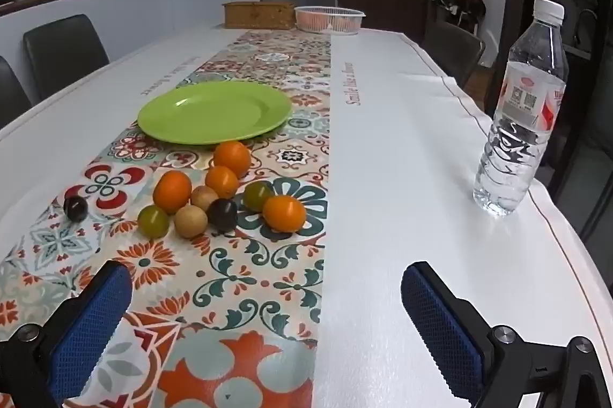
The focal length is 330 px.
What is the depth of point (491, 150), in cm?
27.6
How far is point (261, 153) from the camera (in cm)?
39.4
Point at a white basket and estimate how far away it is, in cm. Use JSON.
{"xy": [314, 19], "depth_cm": 108.4}
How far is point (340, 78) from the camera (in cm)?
64.2
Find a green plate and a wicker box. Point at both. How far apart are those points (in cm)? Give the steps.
Green plate: pixel (212, 111), depth ≈ 48.9 cm
Wicker box: pixel (242, 14), depth ≈ 114.4 cm
Gap in the image plane ≈ 48.0 cm
Depth gap = 114.4 − 48.9 = 65.5 cm
Distance = √(gap in the image plane² + depth gap²) = √(48.0² + 65.5²) = 81.2 cm
